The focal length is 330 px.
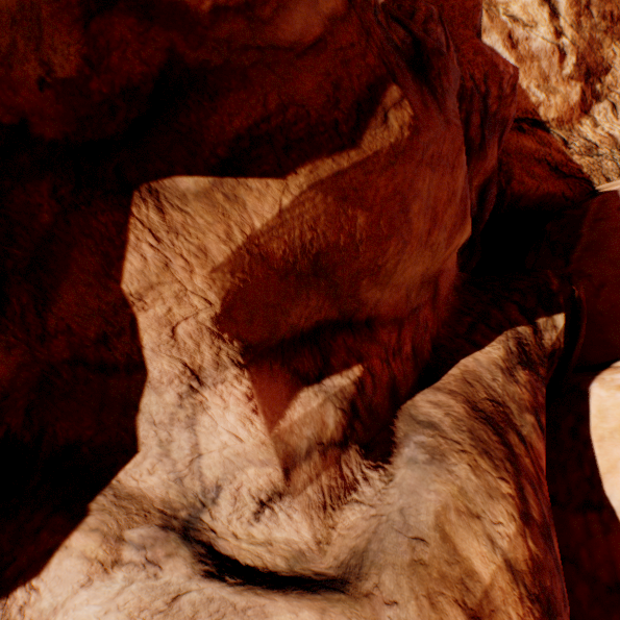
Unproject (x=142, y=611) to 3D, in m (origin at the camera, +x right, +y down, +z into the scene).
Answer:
(-0.85, 1.53, 1.73)

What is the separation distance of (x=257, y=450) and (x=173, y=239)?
1.53 m

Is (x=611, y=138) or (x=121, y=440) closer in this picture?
(x=121, y=440)

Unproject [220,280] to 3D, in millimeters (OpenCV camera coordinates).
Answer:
(-614, -201, 2291)

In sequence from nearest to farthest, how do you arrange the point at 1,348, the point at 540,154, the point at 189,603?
the point at 189,603
the point at 1,348
the point at 540,154

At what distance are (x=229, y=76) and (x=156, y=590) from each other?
3.43 meters

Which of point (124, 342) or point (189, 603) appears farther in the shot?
point (124, 342)

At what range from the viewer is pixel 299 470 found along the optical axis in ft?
7.15

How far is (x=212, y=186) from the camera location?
8.19ft

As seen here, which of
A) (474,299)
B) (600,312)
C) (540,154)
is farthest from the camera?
(540,154)

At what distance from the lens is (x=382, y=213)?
290cm

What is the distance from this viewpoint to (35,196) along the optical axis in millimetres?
2421

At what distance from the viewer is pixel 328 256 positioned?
269 cm

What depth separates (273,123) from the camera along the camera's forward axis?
260cm

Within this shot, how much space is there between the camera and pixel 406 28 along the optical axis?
353 cm

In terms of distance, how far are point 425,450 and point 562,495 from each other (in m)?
2.98

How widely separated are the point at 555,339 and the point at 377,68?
3.70 m

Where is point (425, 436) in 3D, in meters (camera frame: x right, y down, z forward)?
(0.87, 0.95, 2.51)

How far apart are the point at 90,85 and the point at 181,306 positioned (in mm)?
1627

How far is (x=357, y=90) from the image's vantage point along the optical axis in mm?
2693

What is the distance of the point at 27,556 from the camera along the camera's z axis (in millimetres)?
1915

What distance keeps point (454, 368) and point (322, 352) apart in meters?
1.60

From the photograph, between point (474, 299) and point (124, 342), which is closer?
point (124, 342)
